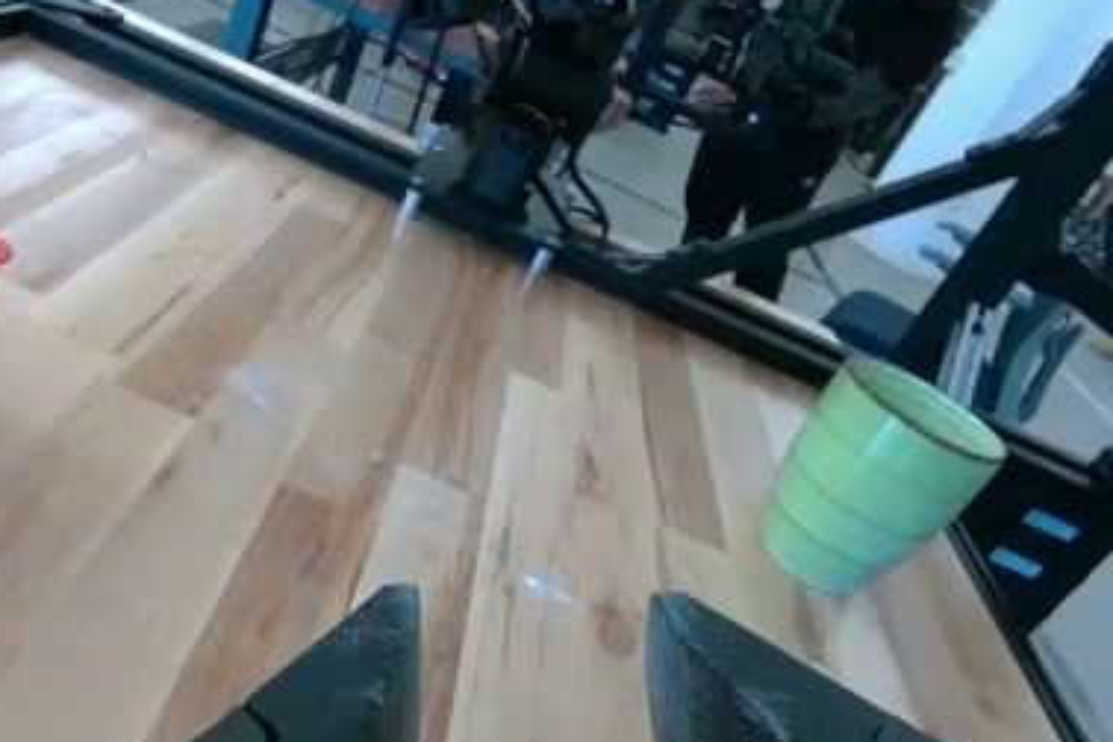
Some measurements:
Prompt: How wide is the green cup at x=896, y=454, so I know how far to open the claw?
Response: 3.2 inches.

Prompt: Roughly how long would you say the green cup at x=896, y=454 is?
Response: 5.1 inches.

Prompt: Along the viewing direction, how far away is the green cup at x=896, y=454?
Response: 17.7 inches.

